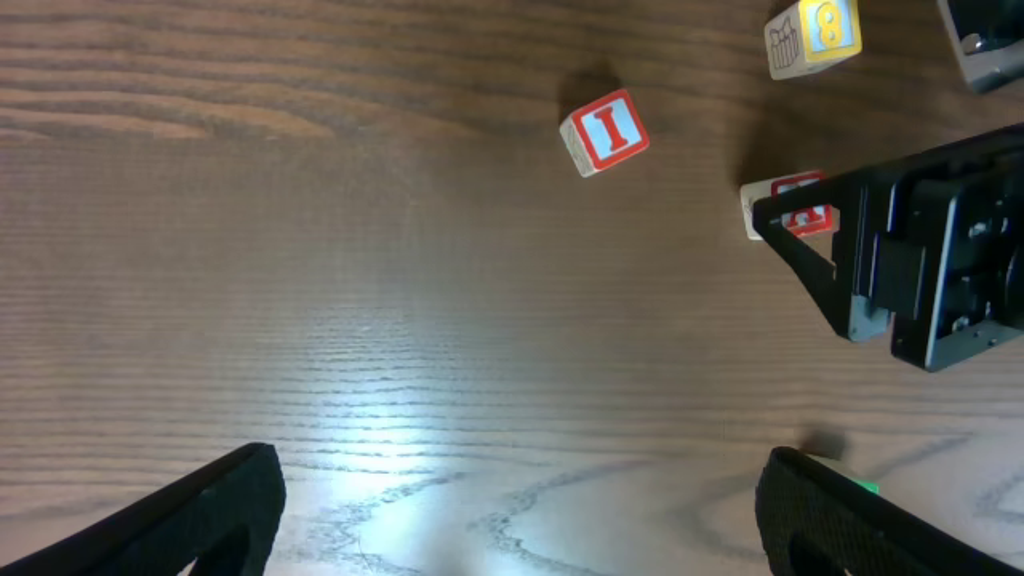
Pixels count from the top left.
width of the block at (602,130) in scene: 3 centimetres
the block at (602,130) distance from viewpoint: 24 centimetres
